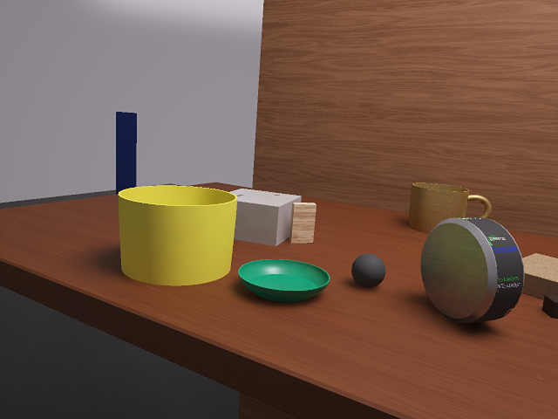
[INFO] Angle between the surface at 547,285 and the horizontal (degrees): 90
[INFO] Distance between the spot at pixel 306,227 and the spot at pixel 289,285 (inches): 6.6
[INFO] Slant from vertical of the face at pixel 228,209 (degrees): 2
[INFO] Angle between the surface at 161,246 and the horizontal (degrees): 87
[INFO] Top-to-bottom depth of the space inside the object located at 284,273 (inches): 0.5
